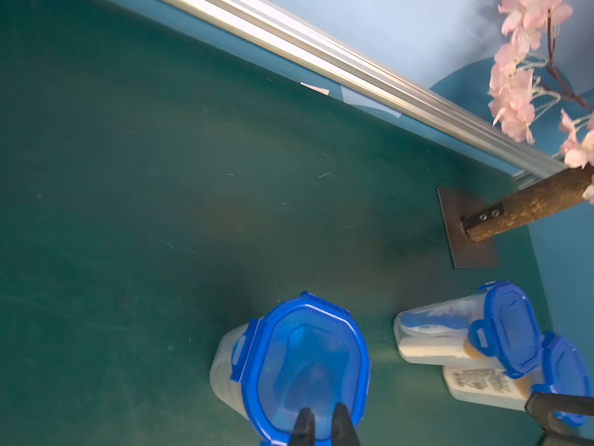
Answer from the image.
Operator: Please tell me the depth of point (309, 146) as seen from the camera. In cm, please.
Robot: about 40.7 cm
Operator: Please tell me the depth of point (24, 372) as seen from the camera. In cm, please.
Robot: about 22.8 cm
Operator: Please tell me the depth of point (141, 350) as seen from the camera. In cm, please.
Robot: about 25.9 cm
Operator: Please tell me the depth of point (327, 37) as seen from the camera. In cm, please.
Robot: about 36.1 cm
Operator: Please tell me the depth of point (567, 271) as seen from the camera. In cm, please.
Robot: about 56.3 cm
Operator: Please tell me the depth of point (44, 402) as seen from the camera. In cm, please.
Robot: about 22.6 cm
Operator: What distance is point (205, 175) from the camera at in cm?
Robot: about 33.2 cm
